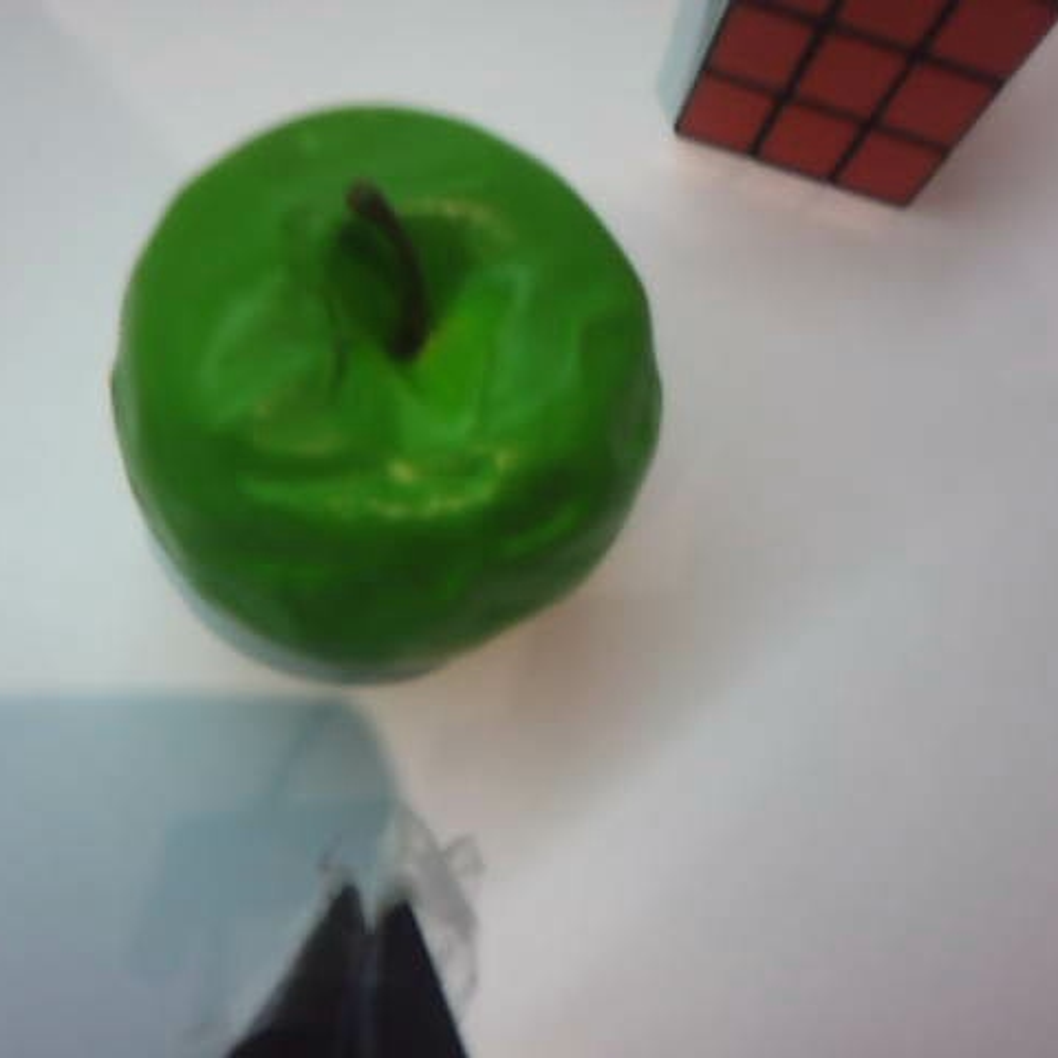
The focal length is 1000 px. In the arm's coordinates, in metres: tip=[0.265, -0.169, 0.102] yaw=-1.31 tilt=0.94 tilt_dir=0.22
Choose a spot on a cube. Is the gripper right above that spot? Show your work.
Cube: at (851, 93)
Going straight down, the gripper lands at: (371, 959)
Offset right in the image ≈ 0.088 m
Offset up in the image ≈ 0.166 m
Image right, in the arm's axes = (cos(yaw), sin(yaw)) = (cos(-1.31), sin(-1.31)) = (0.258, -0.966)
Image up, in the arm's axes = (-sin(yaw), cos(yaw)) = (0.966, 0.258)
Move = offset right × image right + offset up × image up = 0.088 × (0.258, -0.966) + 0.166 × (0.966, 0.258) = (0.183, -0.042) m
New position = tip + move = (0.265, -0.169) + (0.183, -0.042) = (0.448, -0.211) m
Distance to move = √(0.183² + (-0.042)²) = 0.188 m
Lined up (within 0.02 m)? 0.188 ≥ 0.02, so no
